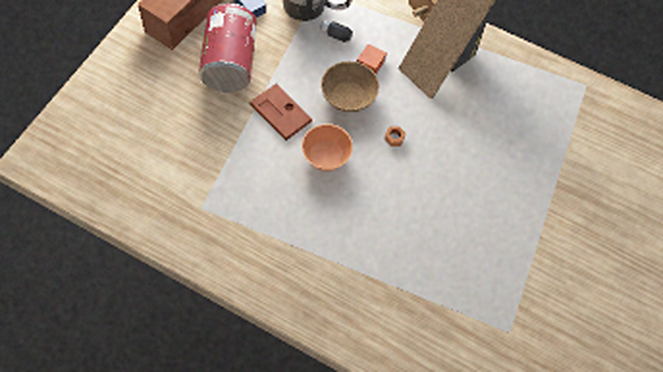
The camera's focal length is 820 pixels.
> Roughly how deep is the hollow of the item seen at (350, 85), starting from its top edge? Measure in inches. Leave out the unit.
1
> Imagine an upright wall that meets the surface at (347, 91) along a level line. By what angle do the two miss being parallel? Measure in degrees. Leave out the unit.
88
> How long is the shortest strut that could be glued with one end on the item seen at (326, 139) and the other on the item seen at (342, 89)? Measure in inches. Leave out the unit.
1
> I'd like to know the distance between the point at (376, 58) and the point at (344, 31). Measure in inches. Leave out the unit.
3
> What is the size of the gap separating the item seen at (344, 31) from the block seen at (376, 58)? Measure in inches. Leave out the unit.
1
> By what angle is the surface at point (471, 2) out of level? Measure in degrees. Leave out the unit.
64
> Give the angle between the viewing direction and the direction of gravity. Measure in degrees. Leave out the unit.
27
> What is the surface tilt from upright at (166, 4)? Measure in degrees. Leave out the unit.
89
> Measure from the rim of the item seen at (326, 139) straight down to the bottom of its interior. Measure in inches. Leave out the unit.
1
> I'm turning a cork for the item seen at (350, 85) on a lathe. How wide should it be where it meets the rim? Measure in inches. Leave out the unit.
3
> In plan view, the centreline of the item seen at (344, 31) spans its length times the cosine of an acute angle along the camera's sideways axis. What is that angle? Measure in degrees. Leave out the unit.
25
